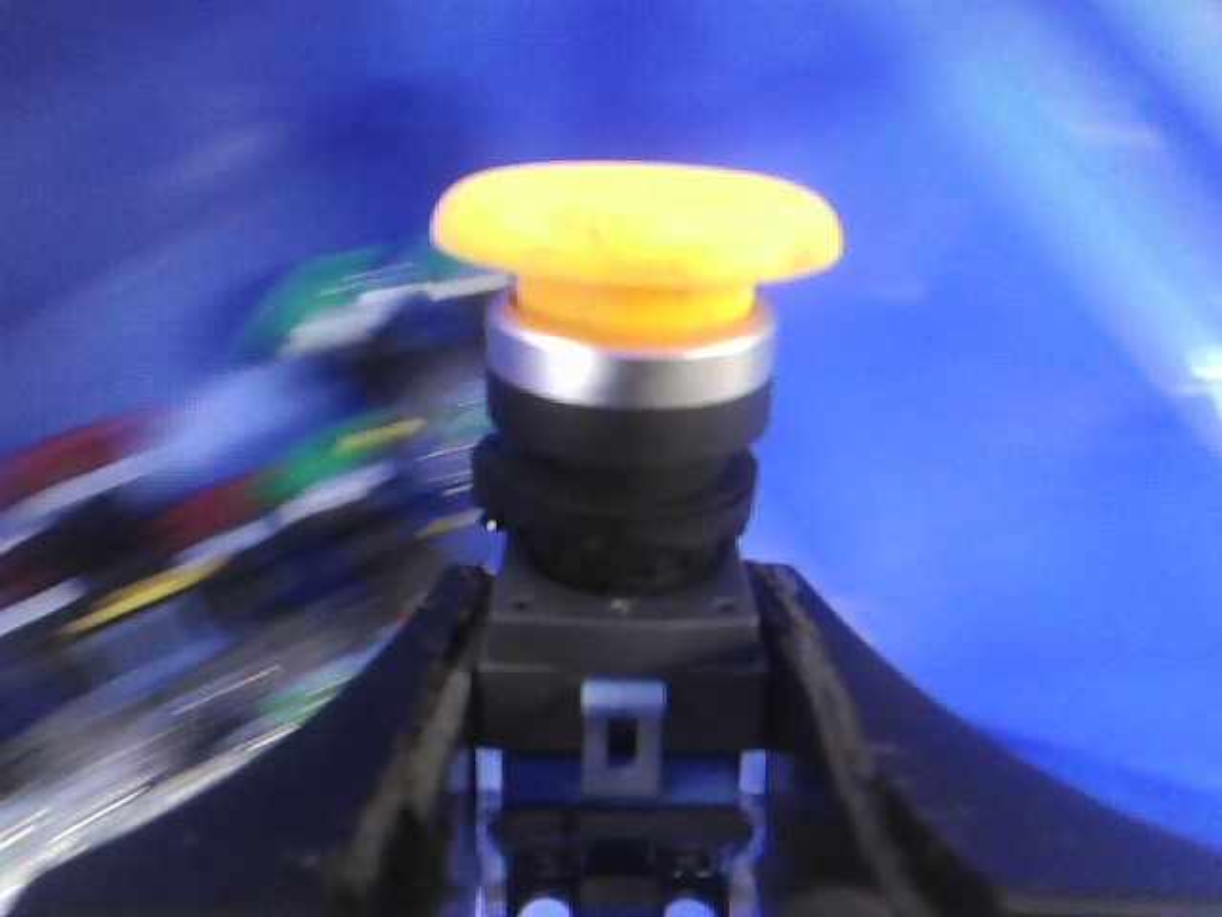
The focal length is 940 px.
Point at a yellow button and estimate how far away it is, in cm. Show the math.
Pixel: (625, 253)
Edges: (451, 254), (841, 254)
Size in the image = 841 − 451 = 390 px
Actual size ≈ 4.1 cm
Distance from the camera = focal length × actual size ÷ size in the image = 940 × 4.1 ÷ 390 = 9.9 cm
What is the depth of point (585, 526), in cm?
10.0
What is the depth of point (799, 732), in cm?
9.2
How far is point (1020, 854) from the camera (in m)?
0.062
